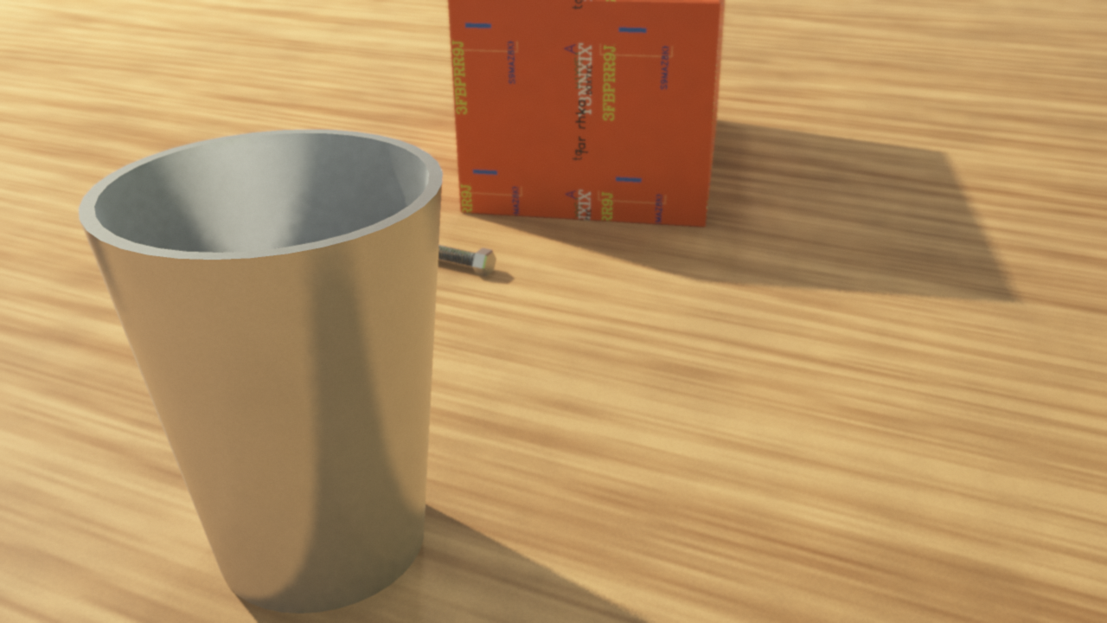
Seen from the camera, the cup at pixel [285, 346] lies at a depth of 19.2 cm.
By my estimate, the bolt at pixel [470, 259] is 39.3 cm from the camera.
The 3D distance between the bolt at pixel [470, 259] and the point at [1004, 388] comes to 19.8 cm.
Of the point at [365, 397] and the point at [1004, 388], the one nearer the lens is the point at [365, 397].
The estimated distance from the point at [539, 139] to the cup at pixel [285, 346] is 25.1 cm.
Seen from the camera, the point at [539, 139] lies at a depth of 42.6 cm.
Measured from the camera, the point at [322, 562] is 22.7 cm away.
